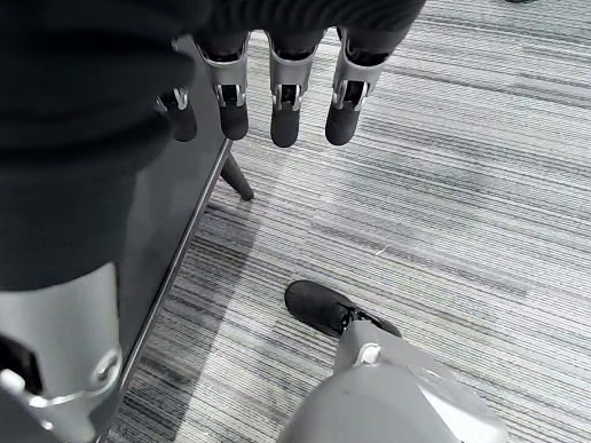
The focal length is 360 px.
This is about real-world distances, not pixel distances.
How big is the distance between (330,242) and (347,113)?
1.486 ft

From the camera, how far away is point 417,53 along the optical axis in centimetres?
66.9

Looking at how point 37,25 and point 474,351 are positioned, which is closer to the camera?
point 37,25

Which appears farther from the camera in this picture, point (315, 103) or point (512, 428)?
point (315, 103)

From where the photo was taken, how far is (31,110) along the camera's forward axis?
0.139 ft

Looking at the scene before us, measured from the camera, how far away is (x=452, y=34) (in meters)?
0.669

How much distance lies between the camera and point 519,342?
20.91 inches

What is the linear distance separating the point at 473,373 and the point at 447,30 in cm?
57.2

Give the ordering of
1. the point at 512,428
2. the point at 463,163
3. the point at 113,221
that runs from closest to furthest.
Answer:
the point at 113,221 < the point at 512,428 < the point at 463,163

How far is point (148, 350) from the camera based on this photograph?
1.916 feet

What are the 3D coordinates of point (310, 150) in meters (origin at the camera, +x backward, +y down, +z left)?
(-0.644, -0.126, -0.026)

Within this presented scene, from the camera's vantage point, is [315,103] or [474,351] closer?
[474,351]

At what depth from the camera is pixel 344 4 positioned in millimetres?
79

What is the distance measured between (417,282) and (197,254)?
1.182 ft

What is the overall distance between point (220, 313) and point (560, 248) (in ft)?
1.692

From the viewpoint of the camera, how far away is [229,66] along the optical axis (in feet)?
0.481

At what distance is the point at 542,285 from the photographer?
1.794 ft

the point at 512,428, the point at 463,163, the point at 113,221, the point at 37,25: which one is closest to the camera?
the point at 37,25

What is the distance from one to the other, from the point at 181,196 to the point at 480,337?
1.500 feet

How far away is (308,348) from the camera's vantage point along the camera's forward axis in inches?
21.86

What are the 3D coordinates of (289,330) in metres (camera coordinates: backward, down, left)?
(-0.566, 0.171, 0.011)

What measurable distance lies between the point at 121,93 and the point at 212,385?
587 millimetres

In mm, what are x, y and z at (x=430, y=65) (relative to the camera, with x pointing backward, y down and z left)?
(-659, -273, -234)
